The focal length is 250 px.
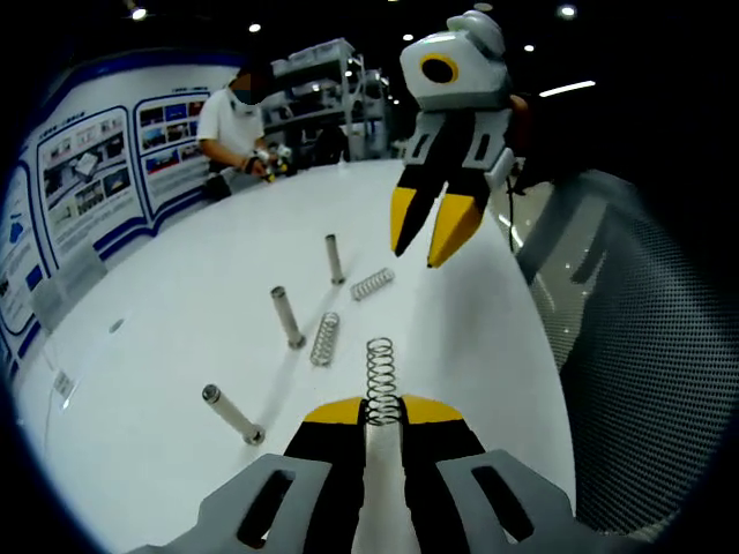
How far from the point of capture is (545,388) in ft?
0.468

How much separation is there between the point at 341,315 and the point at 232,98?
1482 mm

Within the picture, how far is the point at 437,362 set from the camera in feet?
0.596

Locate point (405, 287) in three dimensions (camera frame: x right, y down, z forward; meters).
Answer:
(0.033, 0.005, 0.268)

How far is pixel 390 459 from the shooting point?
121 millimetres

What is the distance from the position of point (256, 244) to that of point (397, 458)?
426 millimetres

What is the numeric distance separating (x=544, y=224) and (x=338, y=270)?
0.900 feet

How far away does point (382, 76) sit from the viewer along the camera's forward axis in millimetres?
2715

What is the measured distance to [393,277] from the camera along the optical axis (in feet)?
0.924

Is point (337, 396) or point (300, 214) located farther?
point (300, 214)

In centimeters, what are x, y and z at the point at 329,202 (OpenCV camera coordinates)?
(-12.1, -21.3, 61.0)

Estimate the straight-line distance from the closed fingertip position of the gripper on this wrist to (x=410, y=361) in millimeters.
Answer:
74

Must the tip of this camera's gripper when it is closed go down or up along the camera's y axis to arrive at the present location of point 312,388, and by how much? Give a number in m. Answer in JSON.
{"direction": "down", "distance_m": 0.021}

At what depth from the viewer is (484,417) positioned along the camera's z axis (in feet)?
0.448

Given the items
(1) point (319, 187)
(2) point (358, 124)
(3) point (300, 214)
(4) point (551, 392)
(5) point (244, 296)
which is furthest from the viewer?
(2) point (358, 124)

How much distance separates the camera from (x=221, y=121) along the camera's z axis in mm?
932

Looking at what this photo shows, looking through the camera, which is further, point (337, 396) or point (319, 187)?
point (319, 187)

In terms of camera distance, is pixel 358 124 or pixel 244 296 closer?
pixel 244 296

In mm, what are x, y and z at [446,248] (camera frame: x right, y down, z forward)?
(43, -21, 144)

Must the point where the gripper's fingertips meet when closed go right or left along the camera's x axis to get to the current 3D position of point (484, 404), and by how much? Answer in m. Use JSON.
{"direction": "right", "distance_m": 0.072}

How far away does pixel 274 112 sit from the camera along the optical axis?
1929 millimetres

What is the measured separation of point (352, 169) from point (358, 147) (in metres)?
1.173

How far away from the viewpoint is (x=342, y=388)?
0.556 ft

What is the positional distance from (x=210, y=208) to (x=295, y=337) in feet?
3.500

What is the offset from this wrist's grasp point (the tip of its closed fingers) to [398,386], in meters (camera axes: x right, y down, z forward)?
(0.013, 0.016, 0.052)

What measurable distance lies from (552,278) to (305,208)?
567 mm

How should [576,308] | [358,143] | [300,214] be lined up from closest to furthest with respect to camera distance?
1. [576,308]
2. [300,214]
3. [358,143]
